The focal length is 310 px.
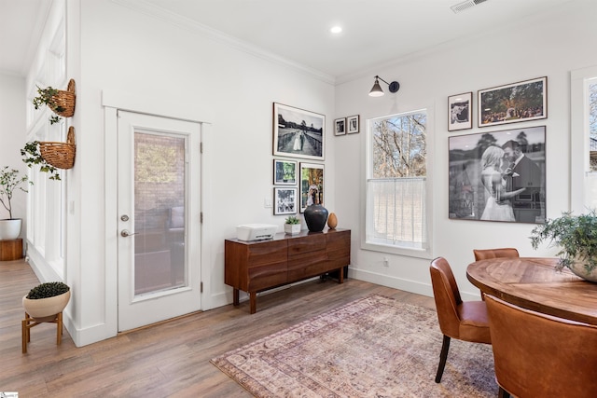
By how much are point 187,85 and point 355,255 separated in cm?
333

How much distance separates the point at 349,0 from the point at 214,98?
5.76 ft

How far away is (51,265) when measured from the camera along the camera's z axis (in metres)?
3.78

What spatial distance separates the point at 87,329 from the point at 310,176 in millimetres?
3209

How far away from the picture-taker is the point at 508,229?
3398mm

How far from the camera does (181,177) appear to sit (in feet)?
11.0

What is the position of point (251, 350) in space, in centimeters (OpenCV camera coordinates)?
(-39, 127, 258)

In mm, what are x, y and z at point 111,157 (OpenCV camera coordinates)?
(-1713, -376, 2828)

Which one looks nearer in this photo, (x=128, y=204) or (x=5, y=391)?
(x=5, y=391)

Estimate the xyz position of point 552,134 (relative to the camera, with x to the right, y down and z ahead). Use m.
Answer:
(2.56, -0.65, 3.11)

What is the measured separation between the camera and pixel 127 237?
295 cm

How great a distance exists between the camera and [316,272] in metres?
4.08

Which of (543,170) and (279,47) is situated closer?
(543,170)

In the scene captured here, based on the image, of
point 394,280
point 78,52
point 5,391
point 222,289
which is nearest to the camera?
point 5,391

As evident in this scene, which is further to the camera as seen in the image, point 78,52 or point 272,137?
point 272,137

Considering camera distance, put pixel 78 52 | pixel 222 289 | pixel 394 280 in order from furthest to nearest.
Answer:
pixel 394 280 → pixel 222 289 → pixel 78 52

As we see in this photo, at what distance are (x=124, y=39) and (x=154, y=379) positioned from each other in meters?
2.95

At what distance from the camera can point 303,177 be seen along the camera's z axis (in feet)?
15.1

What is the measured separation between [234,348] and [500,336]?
6.60 ft

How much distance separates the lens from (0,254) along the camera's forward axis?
18.5 ft

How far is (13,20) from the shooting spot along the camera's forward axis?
392cm

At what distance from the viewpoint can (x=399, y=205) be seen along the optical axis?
171 inches

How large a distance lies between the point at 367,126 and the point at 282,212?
6.04 ft
